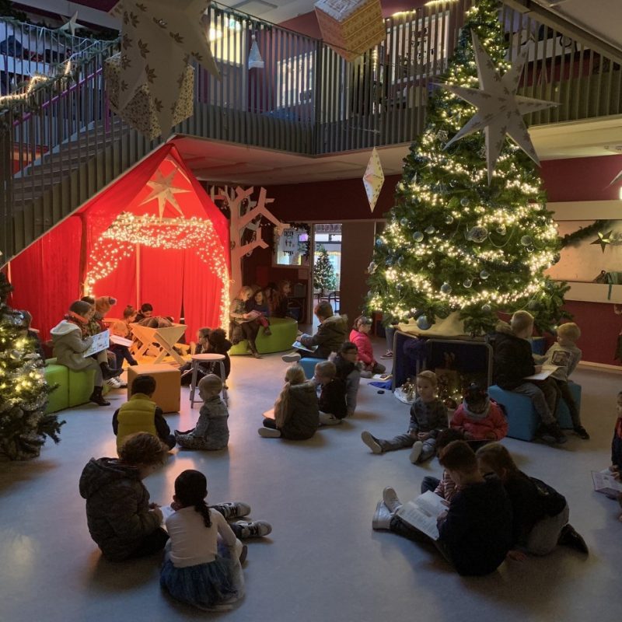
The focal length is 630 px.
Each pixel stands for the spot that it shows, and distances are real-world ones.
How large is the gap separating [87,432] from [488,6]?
21.3ft

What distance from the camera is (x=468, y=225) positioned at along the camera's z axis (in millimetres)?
7195

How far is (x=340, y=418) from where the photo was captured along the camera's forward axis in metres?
6.61

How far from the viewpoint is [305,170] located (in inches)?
485

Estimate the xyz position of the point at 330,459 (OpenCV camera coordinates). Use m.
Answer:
(0.17, 1.30, 5.46)

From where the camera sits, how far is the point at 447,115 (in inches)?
292

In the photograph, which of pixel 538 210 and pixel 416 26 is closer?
pixel 538 210

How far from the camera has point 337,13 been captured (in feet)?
14.4

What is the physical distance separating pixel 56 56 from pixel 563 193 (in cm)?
877

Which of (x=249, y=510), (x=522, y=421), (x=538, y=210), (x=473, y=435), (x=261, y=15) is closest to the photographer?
(x=249, y=510)

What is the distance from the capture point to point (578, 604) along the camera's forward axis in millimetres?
3336

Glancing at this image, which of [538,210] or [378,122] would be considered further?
[378,122]

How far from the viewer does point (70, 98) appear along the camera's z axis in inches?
286

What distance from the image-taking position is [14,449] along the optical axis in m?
5.20

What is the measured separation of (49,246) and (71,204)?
49.5 inches

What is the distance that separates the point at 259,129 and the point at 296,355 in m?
3.56

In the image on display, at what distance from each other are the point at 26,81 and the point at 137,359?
13.6 feet

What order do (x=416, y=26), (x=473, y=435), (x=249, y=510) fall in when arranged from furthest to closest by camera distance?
(x=416, y=26), (x=473, y=435), (x=249, y=510)

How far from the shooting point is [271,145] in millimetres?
9859

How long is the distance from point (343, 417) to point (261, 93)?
6261 mm

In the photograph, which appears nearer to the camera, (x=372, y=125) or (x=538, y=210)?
(x=538, y=210)

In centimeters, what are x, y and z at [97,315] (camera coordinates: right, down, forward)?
(-265, 5, 779)

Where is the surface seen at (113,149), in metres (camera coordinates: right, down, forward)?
(-2.43, -1.98, 7.69)
